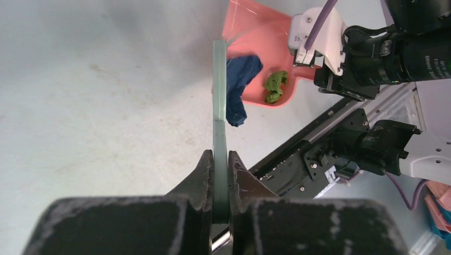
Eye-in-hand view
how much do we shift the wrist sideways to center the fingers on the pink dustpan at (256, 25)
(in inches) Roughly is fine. 2 inches to the right to line up with the pink dustpan at (256, 25).
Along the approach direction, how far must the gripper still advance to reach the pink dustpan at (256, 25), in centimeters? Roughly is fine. The pink dustpan at (256, 25) is 28 centimeters ahead.
